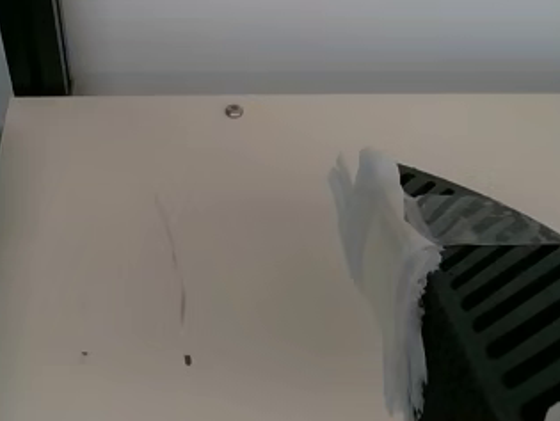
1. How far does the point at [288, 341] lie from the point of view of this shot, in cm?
41.3
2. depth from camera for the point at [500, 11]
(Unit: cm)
57.8
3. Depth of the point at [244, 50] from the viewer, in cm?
57.1
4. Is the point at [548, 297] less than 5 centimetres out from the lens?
no
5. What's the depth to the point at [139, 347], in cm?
39.8
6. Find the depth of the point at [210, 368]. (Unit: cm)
39.6
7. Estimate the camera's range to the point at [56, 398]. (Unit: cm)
37.2
